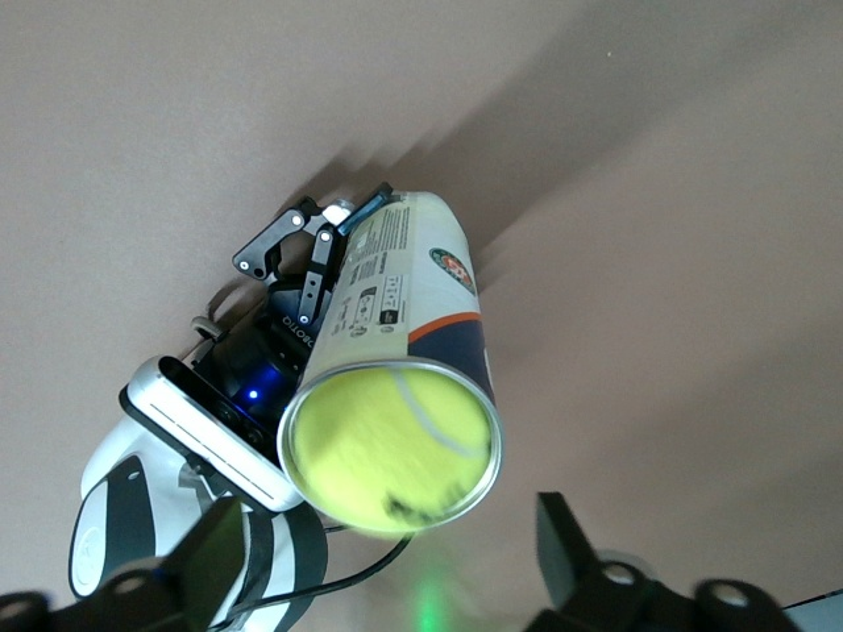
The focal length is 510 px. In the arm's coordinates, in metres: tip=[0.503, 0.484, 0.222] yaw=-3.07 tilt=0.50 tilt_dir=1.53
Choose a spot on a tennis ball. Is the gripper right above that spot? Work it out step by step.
Tennis ball: pixel (390, 441)
Where the gripper would land: (394, 479)
Error right in the picture ~ -0.001 m
Error up in the picture ~ 0.014 m
Picture right, in the arm's axes = (cos(yaw), sin(yaw)) = (cos(-3.07), sin(-3.07)) = (-0.997, -0.072)
Picture up, in the arm's axes = (-sin(yaw), cos(yaw)) = (0.072, -0.997)
Move = error right * picture right + error up * picture up = -0.001 * (-0.997, -0.072) + 0.014 * (0.072, -0.997) = (0.002, -0.014) m
Target = tip + move = (0.503, 0.484) + (0.002, -0.014) = (0.505, 0.470) m
Distance to move = sqrt(0.002**2 + (-0.014)**2) = 0.014 m
Lined up (within 0.02 m)? 0.014 < 0.02, so yes
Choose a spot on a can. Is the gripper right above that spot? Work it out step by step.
Can: pixel (402, 316)
Where the gripper would land: (394, 479)
Error right in the picture ~ 0.002 m
Error up in the picture ~ 0.045 m
Picture right, in the arm's axes = (cos(yaw), sin(yaw)) = (cos(-3.07), sin(-3.07)) = (-0.997, -0.072)
Picture up, in the arm's axes = (-sin(yaw), cos(yaw)) = (0.072, -0.997)
Move = error right * picture right + error up * picture up = 0.002 * (-0.997, -0.072) + 0.045 * (0.072, -0.997) = (0.001, -0.045) m
Target = tip + move = (0.503, 0.484) + (0.001, -0.045) = (0.504, 0.439) m
Distance to move = sqrt(0.001**2 + (-0.045)**2) = 0.045 m
Lined up (within 0.02 m)? 0.045 >= 0.02, so no
